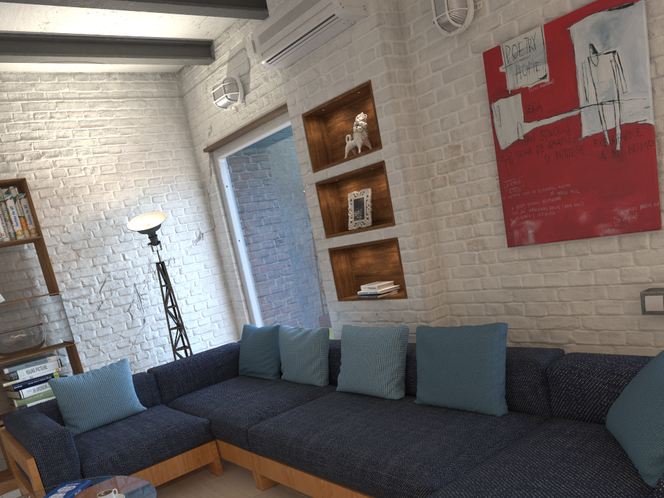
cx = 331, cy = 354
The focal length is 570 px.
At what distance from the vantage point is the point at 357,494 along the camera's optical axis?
2.51 metres

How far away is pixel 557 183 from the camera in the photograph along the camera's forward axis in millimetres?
2641

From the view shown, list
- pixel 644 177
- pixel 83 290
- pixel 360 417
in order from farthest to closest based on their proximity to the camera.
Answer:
pixel 83 290 → pixel 360 417 → pixel 644 177

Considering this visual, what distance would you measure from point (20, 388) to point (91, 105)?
2.42m

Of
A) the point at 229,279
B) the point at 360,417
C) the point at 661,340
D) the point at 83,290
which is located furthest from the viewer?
the point at 229,279

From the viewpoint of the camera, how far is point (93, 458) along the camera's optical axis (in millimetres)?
3212

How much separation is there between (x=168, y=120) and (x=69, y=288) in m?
1.78

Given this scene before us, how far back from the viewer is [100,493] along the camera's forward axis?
2.49 m

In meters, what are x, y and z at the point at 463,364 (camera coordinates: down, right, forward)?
(0.05, 0.61, 2.65)

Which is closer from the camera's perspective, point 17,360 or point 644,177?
point 644,177

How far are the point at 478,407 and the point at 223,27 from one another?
360 cm

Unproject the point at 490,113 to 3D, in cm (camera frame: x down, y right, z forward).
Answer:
(-119, 79, 281)

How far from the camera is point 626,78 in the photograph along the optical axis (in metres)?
2.29

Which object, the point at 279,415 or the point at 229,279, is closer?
the point at 279,415

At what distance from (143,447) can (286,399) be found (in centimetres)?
89

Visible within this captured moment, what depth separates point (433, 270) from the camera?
3.35 m

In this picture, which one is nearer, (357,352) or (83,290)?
(357,352)

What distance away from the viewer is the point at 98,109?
4775mm

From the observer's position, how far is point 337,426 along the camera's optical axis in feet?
9.31

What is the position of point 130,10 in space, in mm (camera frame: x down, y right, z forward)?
(-2091, -1225, 3439)

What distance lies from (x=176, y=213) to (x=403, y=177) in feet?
9.10

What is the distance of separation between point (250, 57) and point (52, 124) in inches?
68.0

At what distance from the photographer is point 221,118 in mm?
4792
